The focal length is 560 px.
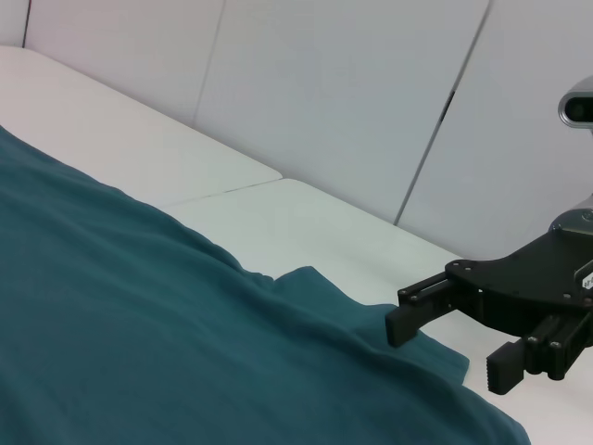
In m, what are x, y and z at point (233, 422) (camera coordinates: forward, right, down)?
(0.345, -0.034, 0.119)

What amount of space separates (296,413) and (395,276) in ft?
1.007

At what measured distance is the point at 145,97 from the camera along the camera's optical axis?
0.988 m

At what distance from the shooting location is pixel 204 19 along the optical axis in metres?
0.907

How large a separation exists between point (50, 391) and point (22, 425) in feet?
0.096

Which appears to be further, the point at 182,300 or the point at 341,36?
the point at 341,36

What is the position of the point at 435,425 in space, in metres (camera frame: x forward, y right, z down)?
(0.406, 0.104, 0.143)

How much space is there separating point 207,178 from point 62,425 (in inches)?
18.64

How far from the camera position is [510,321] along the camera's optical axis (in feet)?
1.082

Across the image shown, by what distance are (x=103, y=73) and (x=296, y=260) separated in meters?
0.623

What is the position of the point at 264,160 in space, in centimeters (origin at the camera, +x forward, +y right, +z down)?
(91.2, -4.2, -10.6)

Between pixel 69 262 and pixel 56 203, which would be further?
pixel 56 203

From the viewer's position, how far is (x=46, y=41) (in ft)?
3.455

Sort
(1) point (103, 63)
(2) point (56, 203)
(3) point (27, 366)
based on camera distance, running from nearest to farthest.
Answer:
1. (3) point (27, 366)
2. (2) point (56, 203)
3. (1) point (103, 63)

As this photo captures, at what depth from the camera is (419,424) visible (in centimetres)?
40.2

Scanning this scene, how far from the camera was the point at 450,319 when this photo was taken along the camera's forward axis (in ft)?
1.938

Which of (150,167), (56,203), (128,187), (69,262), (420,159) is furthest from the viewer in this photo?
(420,159)

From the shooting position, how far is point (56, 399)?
315mm

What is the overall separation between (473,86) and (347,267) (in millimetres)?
322

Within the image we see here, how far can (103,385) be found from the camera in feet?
1.108

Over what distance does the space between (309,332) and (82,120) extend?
0.502 metres

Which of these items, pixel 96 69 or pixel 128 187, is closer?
pixel 128 187

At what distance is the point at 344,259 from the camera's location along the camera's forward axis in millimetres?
646
